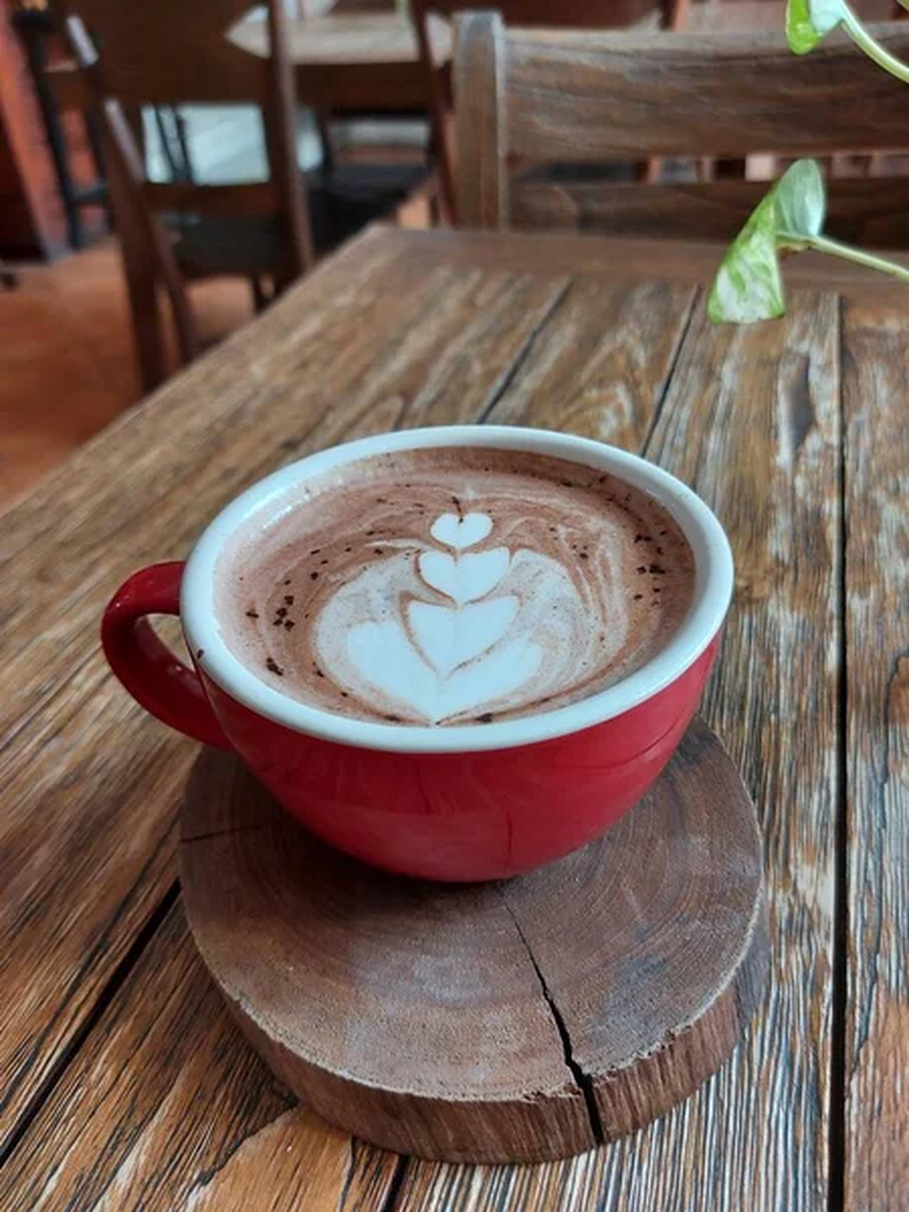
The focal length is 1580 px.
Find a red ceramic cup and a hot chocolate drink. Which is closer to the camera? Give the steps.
Red ceramic cup: at (431, 766), depth: about 28.4 cm
Hot chocolate drink: at (455, 584), depth: about 34.3 cm
Comparison: 28.4 < 34.3
Closer to the camera: red ceramic cup
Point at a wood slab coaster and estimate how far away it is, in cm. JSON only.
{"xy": [487, 968], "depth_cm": 31.0}
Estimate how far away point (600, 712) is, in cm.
28.5
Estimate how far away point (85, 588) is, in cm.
45.7
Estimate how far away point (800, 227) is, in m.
0.35
